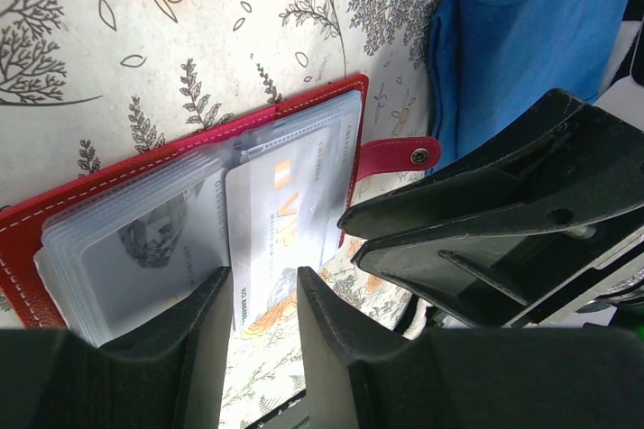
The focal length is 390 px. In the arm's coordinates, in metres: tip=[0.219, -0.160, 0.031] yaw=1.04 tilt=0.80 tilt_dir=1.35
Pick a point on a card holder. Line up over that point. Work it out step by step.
Card holder: pixel (6, 234)
Where the gripper would land: (246, 255)
Offset right in the picture: about -0.069 m
Offset up in the picture: about 0.046 m
Picture right, in the arm's axes = (cos(yaw), sin(yaw)) = (cos(1.04), sin(1.04)) = (0.506, 0.862)
Picture up, in the arm's axes = (-sin(yaw), cos(yaw)) = (-0.862, 0.506)
Move = offset right * picture right + offset up * picture up = -0.069 * (0.506, 0.862) + 0.046 * (-0.862, 0.506) = (-0.075, -0.036) m
Goal = tip + move = (0.219, -0.160) + (-0.075, -0.036) = (0.144, -0.196) m
Length of the move = sqrt((-0.075)^2 + (-0.036)^2) = 0.083 m
Lined up before moving (within 0.02 m)? 0.083 >= 0.02, so no
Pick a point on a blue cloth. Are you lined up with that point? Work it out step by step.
Blue cloth: pixel (514, 49)
Where the gripper would land: (246, 255)
Offset right in the picture: about 0.183 m
Offset up in the picture: about 0.051 m
Picture right, in the arm's axes = (cos(yaw), sin(yaw)) = (cos(1.04), sin(1.04)) = (0.506, 0.862)
Picture up, in the arm's axes = (-sin(yaw), cos(yaw)) = (-0.862, 0.506)
Move = offset right * picture right + offset up * picture up = 0.183 * (0.506, 0.862) + 0.051 * (-0.862, 0.506) = (0.049, 0.184) m
Goal = tip + move = (0.219, -0.160) + (0.049, 0.184) = (0.268, 0.024) m
Length of the move = sqrt(0.049^2 + 0.184^2) = 0.190 m
Lined up (within 0.02 m)? 0.190 >= 0.02, so no
